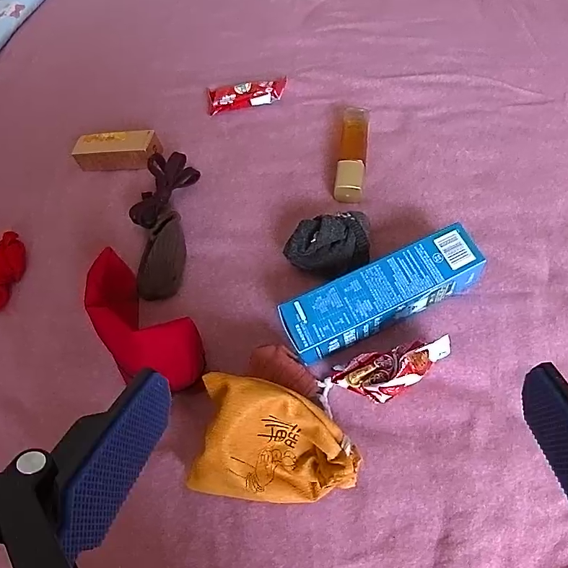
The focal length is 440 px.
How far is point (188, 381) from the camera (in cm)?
33.3
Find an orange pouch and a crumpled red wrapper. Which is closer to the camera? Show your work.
Orange pouch: pixel (271, 449), depth ≈ 29.7 cm
Crumpled red wrapper: pixel (390, 366), depth ≈ 33.1 cm
Depths: 29.7 < 33.1
Closer to the camera: orange pouch
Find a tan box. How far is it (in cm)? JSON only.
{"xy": [116, 150], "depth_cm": 49.0}
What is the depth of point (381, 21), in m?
0.644
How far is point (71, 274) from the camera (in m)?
0.439
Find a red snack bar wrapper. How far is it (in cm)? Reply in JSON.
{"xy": [246, 94], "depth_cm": 53.4}
